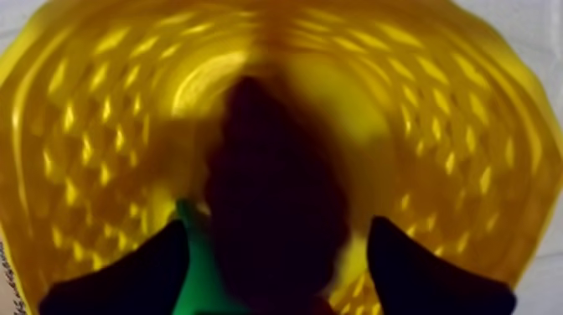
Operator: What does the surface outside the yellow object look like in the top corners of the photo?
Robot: It is a pale, whitish surface.
Operator: What's the depth of the yellow basket located at (419, 100) in this frame? (in centimeters) Just the number.
Robot: 14
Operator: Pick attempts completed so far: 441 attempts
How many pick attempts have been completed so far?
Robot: 441 pick attempts have been completed so far.
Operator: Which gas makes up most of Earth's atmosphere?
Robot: Nitrogen
Operator: What's the as-the-crow-flies distance from the yellow basket located at (419, 100) to pixel (421, 136)? (in centimeters) Just the number.
Robot: 2
Operator: How far is pixel (341, 49) from me, looking through this camera? (in centimeters) Just the number.
Robot: 14
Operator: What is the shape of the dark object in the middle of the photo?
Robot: Tapered, narrower at the top
Operator: In this photo, does pixel (204, 91) lie less than 29 centimeters from the point the shot was taken from?
Robot: yes
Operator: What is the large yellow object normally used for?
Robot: It is used for holding or carrying things.
